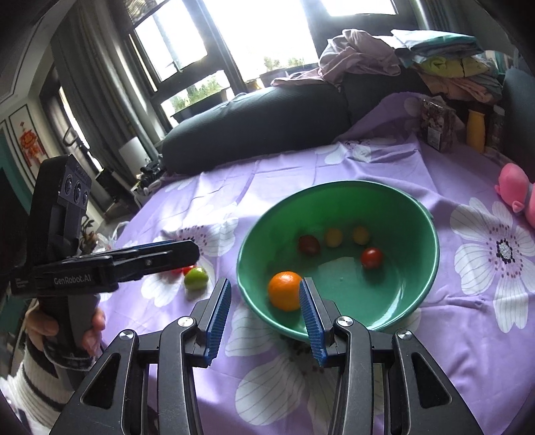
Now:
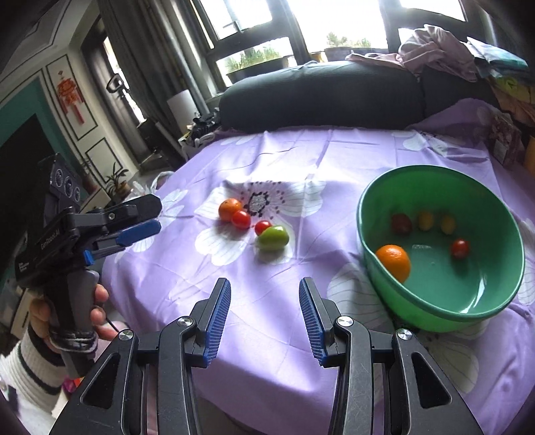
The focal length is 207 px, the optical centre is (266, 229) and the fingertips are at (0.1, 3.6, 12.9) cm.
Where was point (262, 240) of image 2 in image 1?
[187, 281]
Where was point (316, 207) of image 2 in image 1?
[230, 245]
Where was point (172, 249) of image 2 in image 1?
[124, 297]
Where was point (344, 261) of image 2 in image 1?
[242, 293]
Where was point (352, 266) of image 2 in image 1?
[247, 297]
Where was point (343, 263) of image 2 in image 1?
[241, 295]
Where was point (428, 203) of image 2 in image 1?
[338, 218]
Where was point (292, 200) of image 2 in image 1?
[211, 242]
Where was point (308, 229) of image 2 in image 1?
[223, 266]
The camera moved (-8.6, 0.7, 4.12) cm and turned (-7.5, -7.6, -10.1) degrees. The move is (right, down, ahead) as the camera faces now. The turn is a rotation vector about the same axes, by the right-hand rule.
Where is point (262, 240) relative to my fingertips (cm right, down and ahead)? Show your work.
In image 1: (187, 281)
Lens distortion: too large to triangulate
Estimated depth ≈ 27.2 cm
Right of the camera = (x − centre x) × depth / focal length = (262 − 266) × 27.2 / 207 = -0.5 cm
Down from the camera = (y − centre y) × depth / focal length = (240 − 229) × 27.2 / 207 = 1.4 cm
From the fingertips = (right, down, depth) − fingertips = (-0.5, 1.4, 27.2) − (0.1, 3.6, 12.9) = (-0.6, -2.2, 14.3) cm
Between the fingers? no
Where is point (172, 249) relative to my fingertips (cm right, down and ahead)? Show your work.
In image 1: (124, 297)
Lens distortion: too large to triangulate
Estimated depth ≈ 31.2 cm
Right of the camera ≈ -15.4 cm
Down from the camera ≈ 3.2 cm
From the fingertips = (right, down, depth) − fingertips = (-15.4, 3.2, 31.2) − (0.1, 3.6, 12.9) = (-15.5, -0.4, 18.3) cm
Between the fingers? no
